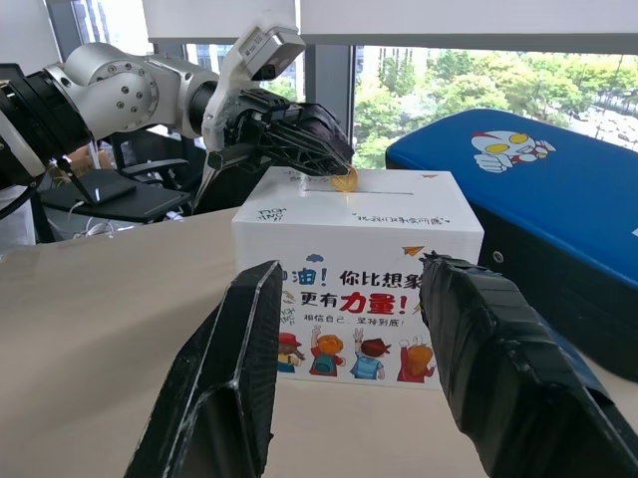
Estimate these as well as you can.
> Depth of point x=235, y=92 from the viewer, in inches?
About 11.9 inches.
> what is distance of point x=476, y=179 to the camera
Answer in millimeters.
About 391 millimeters.
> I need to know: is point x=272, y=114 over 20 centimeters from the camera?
Yes.
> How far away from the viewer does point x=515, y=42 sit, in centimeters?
About 62.1 centimeters.
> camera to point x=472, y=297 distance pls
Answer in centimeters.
About 7.5 centimeters.
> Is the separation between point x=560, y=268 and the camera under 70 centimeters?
Yes.
